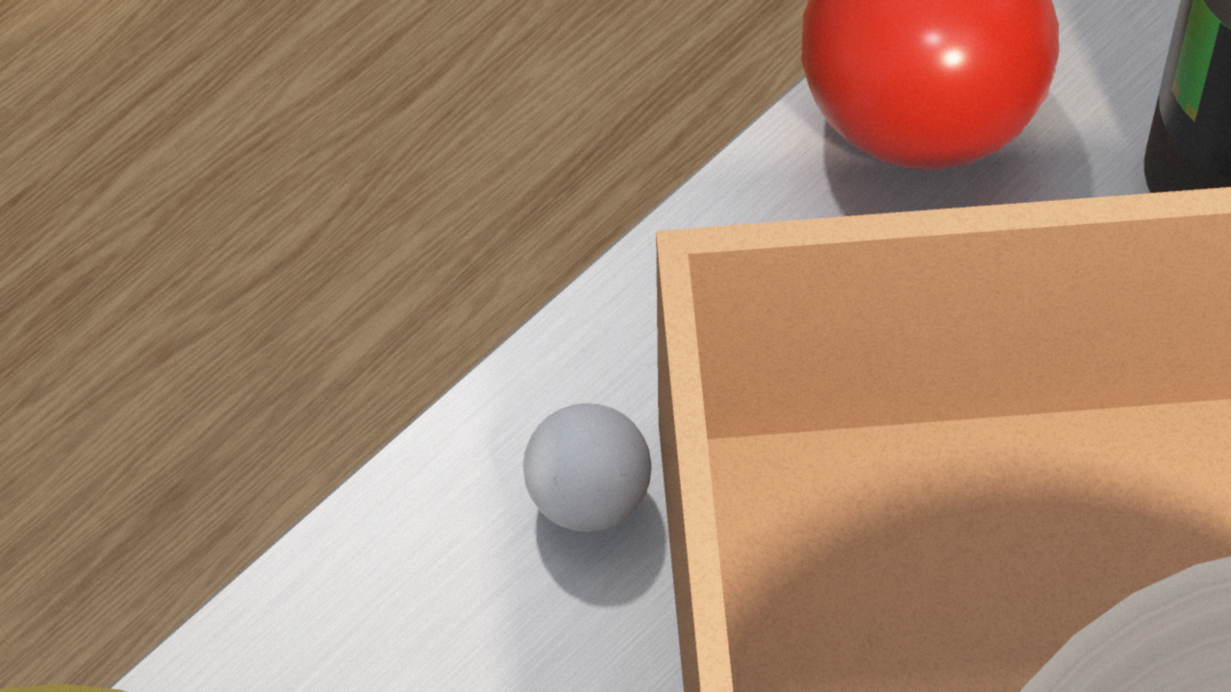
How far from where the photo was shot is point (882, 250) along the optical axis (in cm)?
94.6

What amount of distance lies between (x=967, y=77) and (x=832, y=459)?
12.7 centimetres

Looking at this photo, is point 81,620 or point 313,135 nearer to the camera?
point 81,620

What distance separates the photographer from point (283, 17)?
2.221 meters

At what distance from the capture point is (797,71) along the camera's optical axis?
219.3 centimetres

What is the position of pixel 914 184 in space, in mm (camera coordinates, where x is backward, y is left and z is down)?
(-1089, -99, -54)

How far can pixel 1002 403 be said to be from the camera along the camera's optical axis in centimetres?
103.5

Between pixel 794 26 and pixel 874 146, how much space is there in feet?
3.822

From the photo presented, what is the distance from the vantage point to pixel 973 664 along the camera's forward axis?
100.3cm

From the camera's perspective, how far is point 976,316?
985mm

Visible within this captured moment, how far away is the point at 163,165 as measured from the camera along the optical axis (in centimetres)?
216.6

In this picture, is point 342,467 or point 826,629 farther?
point 342,467

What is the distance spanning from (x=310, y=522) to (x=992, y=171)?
0.837 feet

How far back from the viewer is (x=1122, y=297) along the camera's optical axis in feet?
3.219

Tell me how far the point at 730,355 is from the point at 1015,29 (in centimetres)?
14.4

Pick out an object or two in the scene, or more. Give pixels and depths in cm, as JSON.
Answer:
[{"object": "ball", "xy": [587, 467], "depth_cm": 99.8}]

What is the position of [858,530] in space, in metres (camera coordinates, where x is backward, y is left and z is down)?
(-1.025, -0.076, 0.057)

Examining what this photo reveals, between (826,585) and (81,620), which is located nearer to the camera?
(826,585)
